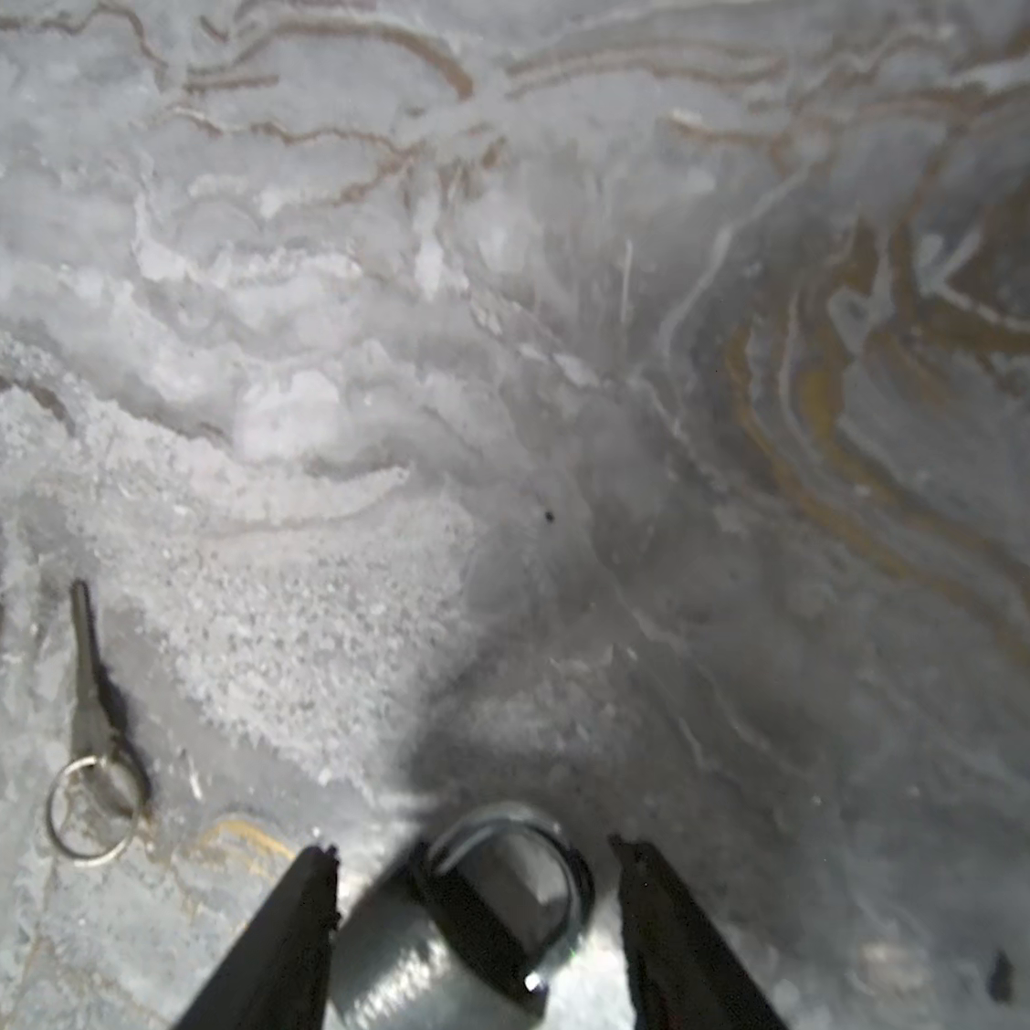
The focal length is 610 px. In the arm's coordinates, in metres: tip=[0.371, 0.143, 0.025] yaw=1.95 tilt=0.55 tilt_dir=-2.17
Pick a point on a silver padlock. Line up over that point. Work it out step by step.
Silver padlock: at (437, 996)
Where the gripper would land: (495, 835)
Gap right in the image: about -0.006 m
Gap up in the image: about -0.019 m
Image right, in the arm's axes = (cos(yaw), sin(yaw)) = (cos(1.95), sin(1.95)) = (-0.370, 0.929)
Image up, in the arm's axes = (-sin(yaw), cos(yaw)) = (-0.929, -0.370)
Move = gap right * image right + gap up * image up = -0.006 * (-0.370, 0.929) + (-0.019) * (-0.929, -0.370) = (0.020, 0.001) m
Target = tip + move = (0.371, 0.143) + (0.020, 0.001) = (0.391, 0.144) m
Length of the move = sqrt(0.020^2 + 0.001^2) = 0.02002 m
Already lined up (within 0.02 m)? 0.02002 >= 0.02, so no
